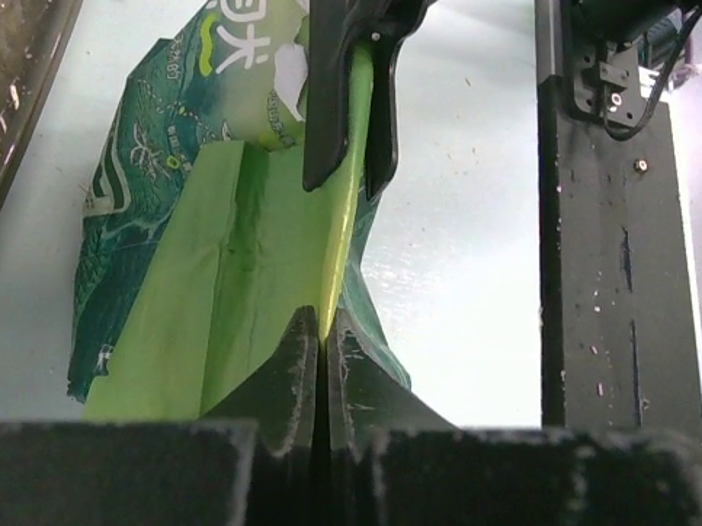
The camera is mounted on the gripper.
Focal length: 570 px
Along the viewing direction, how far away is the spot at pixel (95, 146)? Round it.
That's 12 in.
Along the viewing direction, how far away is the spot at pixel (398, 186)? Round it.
That's 15 in.
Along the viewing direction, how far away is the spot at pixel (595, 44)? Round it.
That's 18 in.
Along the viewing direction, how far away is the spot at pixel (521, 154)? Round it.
That's 17 in.
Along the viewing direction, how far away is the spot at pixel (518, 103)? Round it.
That's 17 in.
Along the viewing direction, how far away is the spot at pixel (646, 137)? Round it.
That's 18 in.
